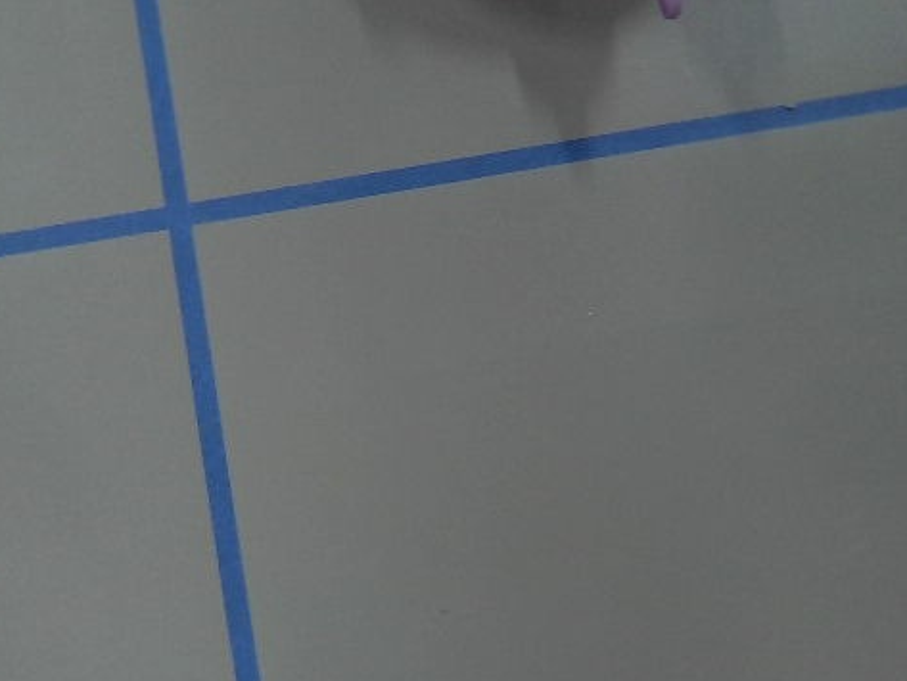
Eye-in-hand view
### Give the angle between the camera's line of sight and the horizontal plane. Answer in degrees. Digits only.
82

